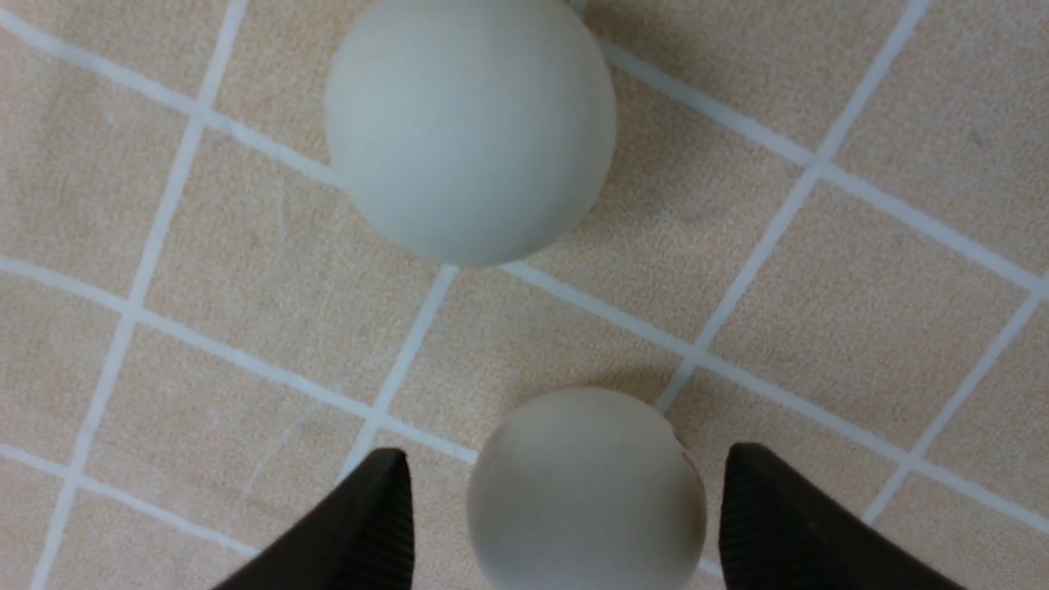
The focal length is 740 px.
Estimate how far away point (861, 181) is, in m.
0.13
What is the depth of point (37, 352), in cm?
13.9
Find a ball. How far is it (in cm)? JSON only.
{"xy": [471, 97], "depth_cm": 8.7}
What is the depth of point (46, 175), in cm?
12.8
